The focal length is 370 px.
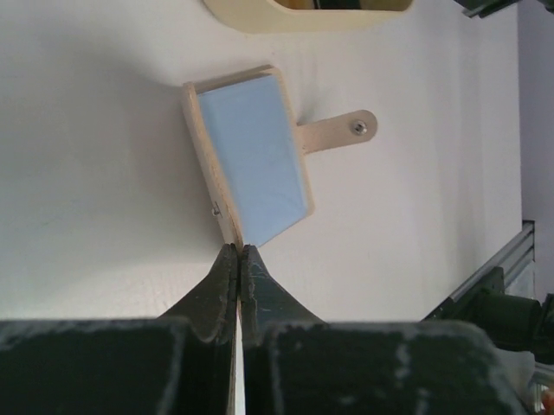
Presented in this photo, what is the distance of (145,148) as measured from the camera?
18.5 centimetres

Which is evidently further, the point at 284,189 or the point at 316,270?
the point at 316,270

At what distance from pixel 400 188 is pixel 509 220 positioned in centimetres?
36.7

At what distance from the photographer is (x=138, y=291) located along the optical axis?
0.184m

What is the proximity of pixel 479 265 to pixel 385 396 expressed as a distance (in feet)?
1.923

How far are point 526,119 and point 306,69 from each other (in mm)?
592

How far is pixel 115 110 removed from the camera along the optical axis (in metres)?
0.173

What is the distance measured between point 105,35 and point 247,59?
0.089 metres

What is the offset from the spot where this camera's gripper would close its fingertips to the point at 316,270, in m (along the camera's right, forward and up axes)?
(0.044, 0.137, -0.029)

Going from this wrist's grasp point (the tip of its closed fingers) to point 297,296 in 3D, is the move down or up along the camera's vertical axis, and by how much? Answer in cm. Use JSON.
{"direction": "down", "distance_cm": 4.6}

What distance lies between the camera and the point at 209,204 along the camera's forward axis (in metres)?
0.214

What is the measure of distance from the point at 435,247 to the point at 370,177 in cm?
15.9

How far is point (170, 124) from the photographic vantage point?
0.638 feet

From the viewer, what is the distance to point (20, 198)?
14.5 centimetres

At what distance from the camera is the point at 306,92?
0.895 ft

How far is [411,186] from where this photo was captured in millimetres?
391

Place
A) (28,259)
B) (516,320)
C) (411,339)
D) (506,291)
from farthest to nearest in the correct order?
(506,291) > (516,320) > (28,259) > (411,339)

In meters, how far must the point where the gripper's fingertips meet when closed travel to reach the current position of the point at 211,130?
0.072

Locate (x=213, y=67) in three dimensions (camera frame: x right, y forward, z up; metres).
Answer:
(-0.037, 0.213, 0.081)

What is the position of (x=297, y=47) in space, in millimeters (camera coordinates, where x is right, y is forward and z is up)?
(14, 264, 113)

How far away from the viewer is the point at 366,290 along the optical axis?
13.24 inches

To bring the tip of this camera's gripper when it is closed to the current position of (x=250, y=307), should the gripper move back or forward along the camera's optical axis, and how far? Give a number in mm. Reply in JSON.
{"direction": "back", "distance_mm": 63}

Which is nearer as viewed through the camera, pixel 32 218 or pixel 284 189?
pixel 32 218

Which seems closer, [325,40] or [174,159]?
[174,159]

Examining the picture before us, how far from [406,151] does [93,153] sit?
0.997 feet

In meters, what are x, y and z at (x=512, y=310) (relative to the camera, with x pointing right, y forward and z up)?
(0.284, 0.473, -0.125)

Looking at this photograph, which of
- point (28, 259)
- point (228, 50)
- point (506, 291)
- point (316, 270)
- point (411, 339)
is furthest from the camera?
point (506, 291)
